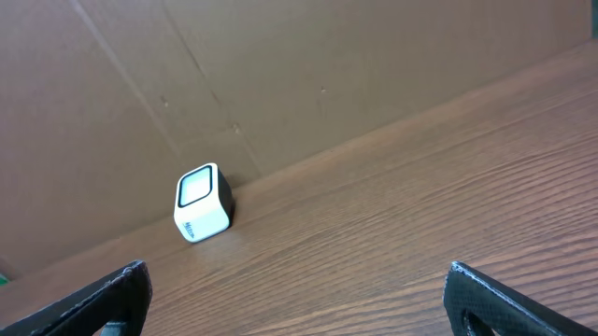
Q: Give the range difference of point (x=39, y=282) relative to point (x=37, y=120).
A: My estimate is 97 mm.
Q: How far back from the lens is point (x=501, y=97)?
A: About 502 mm from the camera.
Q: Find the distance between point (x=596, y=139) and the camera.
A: Looks like 335 mm.
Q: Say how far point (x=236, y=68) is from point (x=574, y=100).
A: approx 523 mm
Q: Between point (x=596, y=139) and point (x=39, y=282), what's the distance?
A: Just about 1072 mm.
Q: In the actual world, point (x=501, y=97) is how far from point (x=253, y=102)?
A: Looks like 436 mm.
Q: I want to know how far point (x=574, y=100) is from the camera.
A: Depth: 410 mm.
